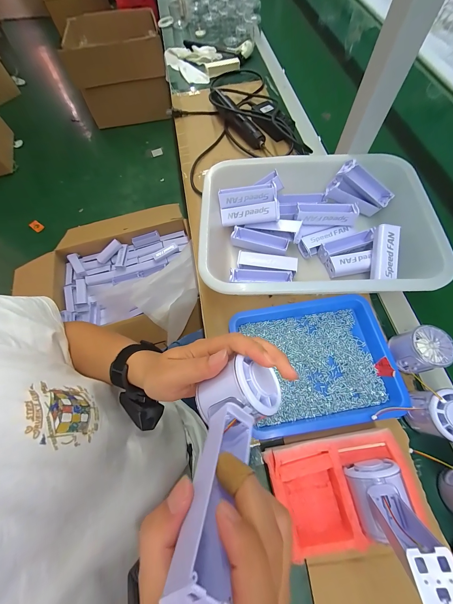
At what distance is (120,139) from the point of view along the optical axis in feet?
6.04

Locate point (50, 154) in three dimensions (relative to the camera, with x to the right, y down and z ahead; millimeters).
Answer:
(-1319, -1111, 1820)

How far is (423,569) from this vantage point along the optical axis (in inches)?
5.93

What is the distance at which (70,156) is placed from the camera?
6.033ft

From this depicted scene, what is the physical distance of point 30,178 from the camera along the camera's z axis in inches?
65.55

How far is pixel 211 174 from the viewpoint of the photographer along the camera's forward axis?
417mm

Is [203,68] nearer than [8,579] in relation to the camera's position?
No

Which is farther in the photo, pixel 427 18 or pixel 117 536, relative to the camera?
pixel 427 18

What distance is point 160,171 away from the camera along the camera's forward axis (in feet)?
5.24

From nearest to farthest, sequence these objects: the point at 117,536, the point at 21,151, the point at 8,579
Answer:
the point at 8,579
the point at 117,536
the point at 21,151

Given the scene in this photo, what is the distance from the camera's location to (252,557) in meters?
0.11

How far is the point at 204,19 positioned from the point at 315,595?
4.494 feet

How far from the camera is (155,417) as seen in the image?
297mm

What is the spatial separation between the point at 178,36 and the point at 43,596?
133.8 centimetres

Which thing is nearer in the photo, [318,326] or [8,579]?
[8,579]

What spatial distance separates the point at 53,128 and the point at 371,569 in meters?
2.78

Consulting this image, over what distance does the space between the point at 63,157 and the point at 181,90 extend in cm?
164.4

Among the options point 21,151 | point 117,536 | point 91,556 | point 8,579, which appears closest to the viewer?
point 8,579

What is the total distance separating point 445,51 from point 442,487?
103.5 centimetres

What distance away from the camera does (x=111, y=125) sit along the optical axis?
6.004 feet

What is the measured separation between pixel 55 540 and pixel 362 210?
1.906ft

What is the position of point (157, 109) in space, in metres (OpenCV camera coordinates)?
(-0.490, -1.387, 1.711)

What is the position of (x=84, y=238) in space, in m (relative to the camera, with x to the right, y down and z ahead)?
(-0.549, -0.248, 0.940)
